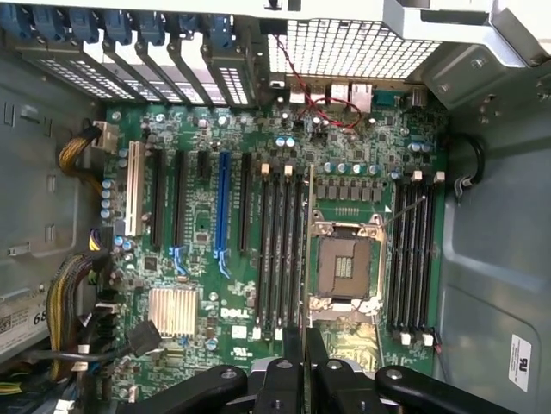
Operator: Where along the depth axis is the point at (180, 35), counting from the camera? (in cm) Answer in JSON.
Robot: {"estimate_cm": 20.7}
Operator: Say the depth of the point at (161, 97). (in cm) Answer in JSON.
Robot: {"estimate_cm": 30.3}
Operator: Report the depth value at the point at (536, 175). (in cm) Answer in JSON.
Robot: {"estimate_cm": 20.6}
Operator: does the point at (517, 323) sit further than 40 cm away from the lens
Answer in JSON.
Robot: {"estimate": false}
